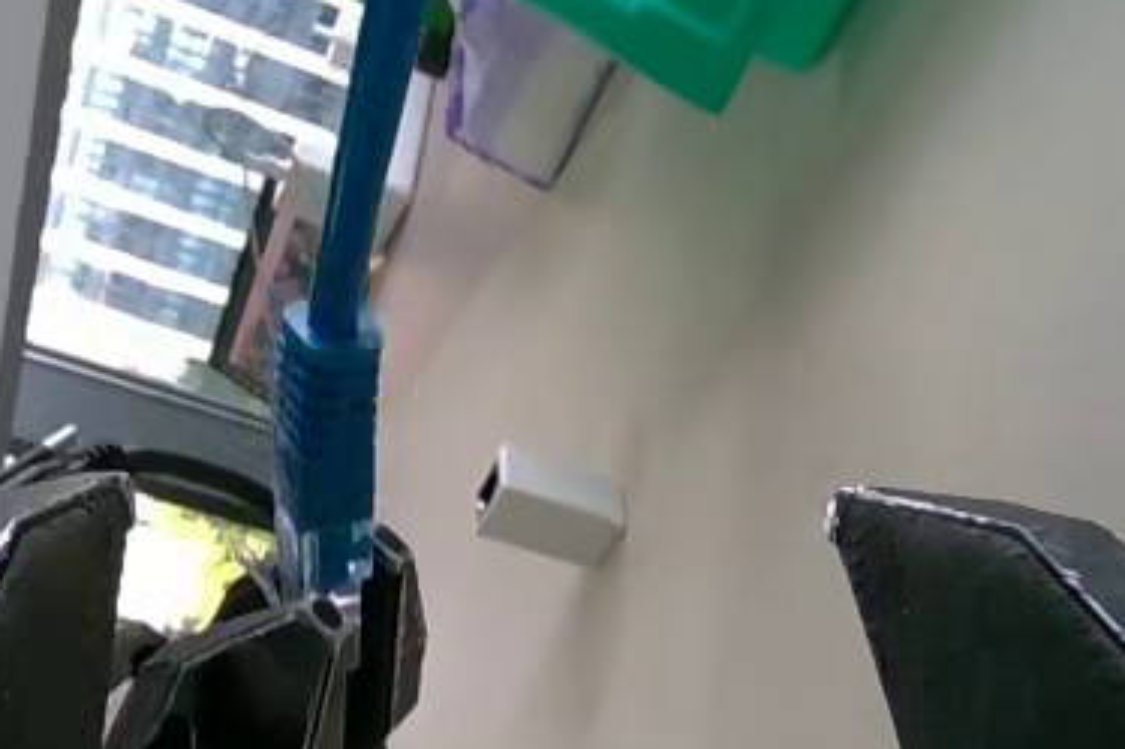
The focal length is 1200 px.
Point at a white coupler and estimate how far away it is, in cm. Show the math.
Location: (545, 506)
Opposite edges: (537, 552), (565, 467)
Size in the image = sqrt((565 - 537)^2 + (552 - 467)^2) = 89 px
Real size: about 2.3 cm
Distance from the camera = focal length * real size / size in the image = 1200 * 2.3 / 89 = 31.0 cm
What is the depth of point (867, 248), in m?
0.232
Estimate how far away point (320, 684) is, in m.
0.138
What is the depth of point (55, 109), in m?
0.900
